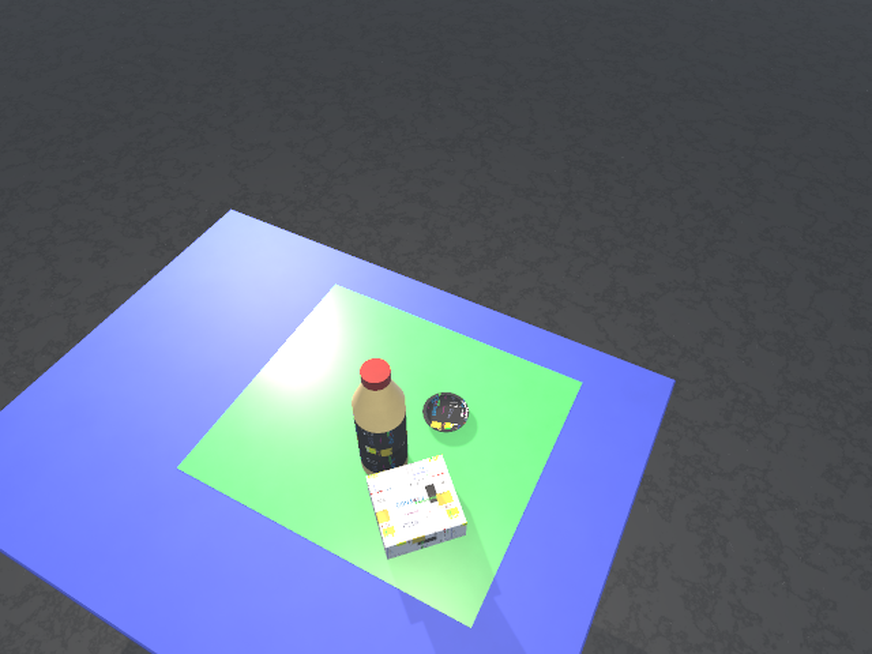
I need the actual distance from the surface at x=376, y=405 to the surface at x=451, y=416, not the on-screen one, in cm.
18 centimetres
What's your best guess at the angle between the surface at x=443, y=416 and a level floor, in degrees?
0 degrees
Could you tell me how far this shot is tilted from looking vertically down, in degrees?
40 degrees
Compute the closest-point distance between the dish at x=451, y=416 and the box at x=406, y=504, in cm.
4 centimetres
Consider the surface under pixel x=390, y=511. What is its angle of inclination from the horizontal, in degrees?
0 degrees
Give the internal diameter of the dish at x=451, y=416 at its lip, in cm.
5 centimetres
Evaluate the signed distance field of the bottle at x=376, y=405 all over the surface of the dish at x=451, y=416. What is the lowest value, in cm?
4 centimetres
